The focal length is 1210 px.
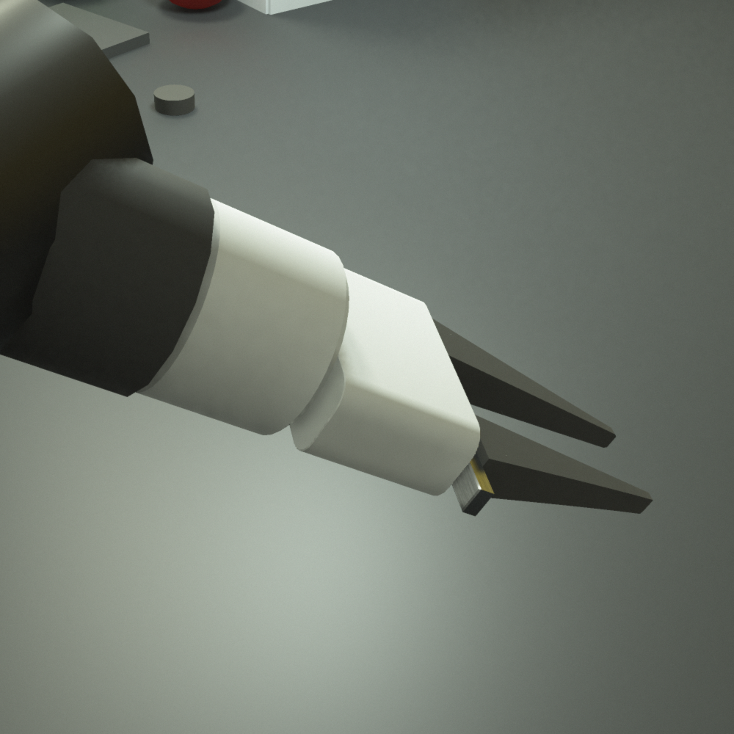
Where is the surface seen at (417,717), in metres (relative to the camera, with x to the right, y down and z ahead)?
(0.020, 0.137, 0.472)

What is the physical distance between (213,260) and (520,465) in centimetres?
12.1

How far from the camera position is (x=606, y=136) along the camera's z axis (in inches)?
36.06

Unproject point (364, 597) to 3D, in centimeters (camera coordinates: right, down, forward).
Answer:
(-0.1, 9.9, 52.2)

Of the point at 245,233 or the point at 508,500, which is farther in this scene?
the point at 508,500

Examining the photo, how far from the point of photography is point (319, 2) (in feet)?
3.711

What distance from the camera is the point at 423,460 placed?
1.206ft

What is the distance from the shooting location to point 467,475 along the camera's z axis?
1.218ft

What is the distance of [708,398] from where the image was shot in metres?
0.649

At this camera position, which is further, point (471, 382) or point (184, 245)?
point (471, 382)

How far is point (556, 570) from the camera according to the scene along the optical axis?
1.771 ft

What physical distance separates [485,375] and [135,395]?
0.855ft

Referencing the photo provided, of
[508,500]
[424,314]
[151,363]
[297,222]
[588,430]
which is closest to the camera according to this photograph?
[151,363]

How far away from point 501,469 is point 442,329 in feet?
0.235

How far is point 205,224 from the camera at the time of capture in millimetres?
337

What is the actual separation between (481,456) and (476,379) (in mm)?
56

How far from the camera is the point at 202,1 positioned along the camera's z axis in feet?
3.545
